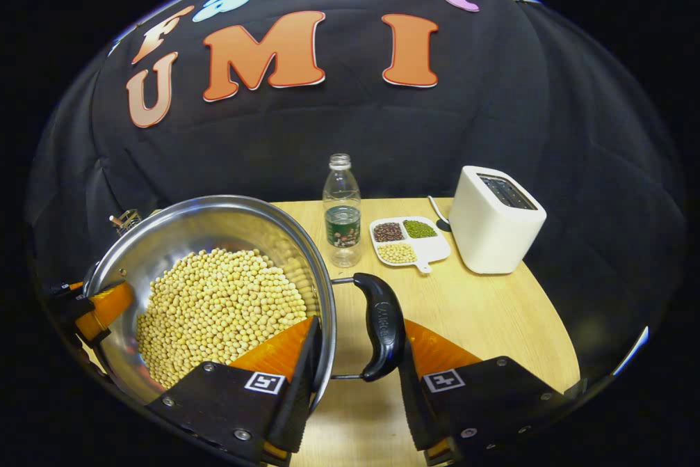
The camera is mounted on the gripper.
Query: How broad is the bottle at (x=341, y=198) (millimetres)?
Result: Roughly 55 millimetres
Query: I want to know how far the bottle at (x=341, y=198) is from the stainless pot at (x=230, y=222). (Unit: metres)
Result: Roughly 0.167 metres
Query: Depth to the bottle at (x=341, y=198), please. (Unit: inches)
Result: Roughly 12.9 inches
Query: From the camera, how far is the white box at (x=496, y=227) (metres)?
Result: Roughly 0.306 metres
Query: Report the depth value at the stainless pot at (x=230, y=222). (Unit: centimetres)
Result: Roughly 21.2 centimetres
